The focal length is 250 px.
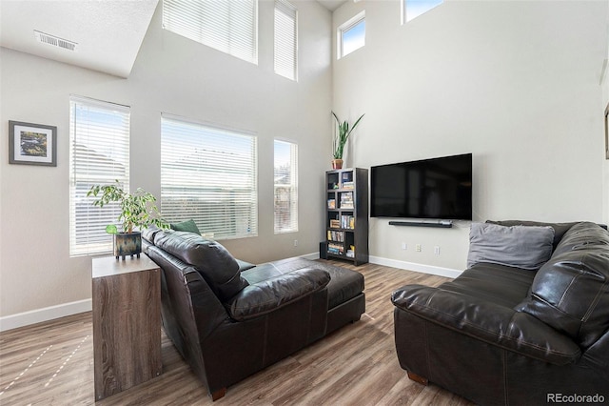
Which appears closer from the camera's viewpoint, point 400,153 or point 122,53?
point 122,53

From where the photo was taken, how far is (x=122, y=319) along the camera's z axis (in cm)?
156

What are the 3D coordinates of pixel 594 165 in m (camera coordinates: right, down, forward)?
(3.13, -0.41, 2.74)

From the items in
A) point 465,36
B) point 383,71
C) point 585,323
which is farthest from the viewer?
point 383,71

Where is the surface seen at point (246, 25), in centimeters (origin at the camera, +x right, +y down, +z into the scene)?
(-94, -291, 416)

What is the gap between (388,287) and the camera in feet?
11.2

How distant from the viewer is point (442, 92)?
3877mm

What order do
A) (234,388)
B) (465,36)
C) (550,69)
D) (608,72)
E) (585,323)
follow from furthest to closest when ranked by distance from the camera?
(465,36)
(550,69)
(608,72)
(234,388)
(585,323)

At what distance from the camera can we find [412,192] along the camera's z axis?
13.4ft

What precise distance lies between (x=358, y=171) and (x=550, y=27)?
2918 millimetres

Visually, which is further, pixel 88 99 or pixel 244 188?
pixel 244 188

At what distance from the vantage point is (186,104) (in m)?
3.45

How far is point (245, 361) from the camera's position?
1598mm

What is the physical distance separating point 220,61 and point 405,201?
362cm

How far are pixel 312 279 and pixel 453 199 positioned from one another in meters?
2.81

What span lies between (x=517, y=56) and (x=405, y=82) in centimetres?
146

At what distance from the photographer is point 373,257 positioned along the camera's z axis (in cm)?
473

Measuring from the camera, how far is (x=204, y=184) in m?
3.70

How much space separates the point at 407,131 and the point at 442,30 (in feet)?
5.01

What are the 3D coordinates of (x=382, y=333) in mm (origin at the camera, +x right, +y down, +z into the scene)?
(690, 1156, 2258)

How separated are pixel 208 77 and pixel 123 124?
1348mm

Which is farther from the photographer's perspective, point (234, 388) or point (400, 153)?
point (400, 153)

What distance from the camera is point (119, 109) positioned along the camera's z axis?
9.70 feet
